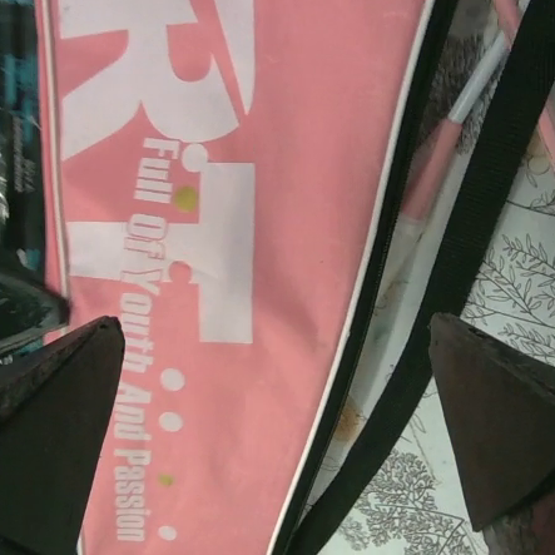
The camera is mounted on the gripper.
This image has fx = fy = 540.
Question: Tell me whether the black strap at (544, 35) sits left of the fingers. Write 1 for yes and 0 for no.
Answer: 0

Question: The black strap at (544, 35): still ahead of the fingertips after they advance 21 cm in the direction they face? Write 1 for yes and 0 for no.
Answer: 0

